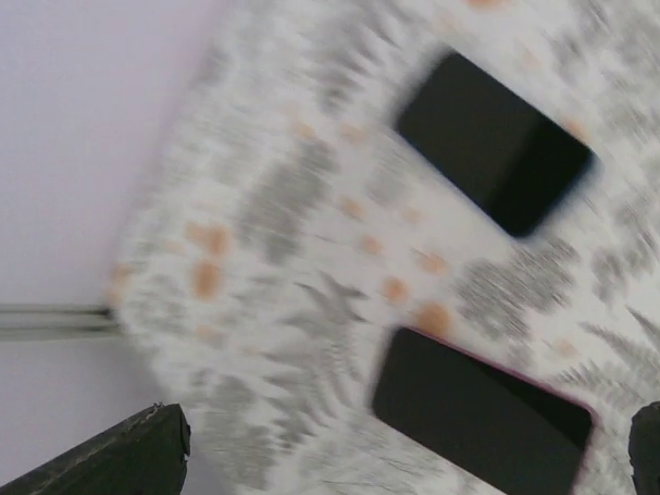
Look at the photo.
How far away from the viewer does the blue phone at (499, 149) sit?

~31.1cm.

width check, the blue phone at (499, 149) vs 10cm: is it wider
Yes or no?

No.

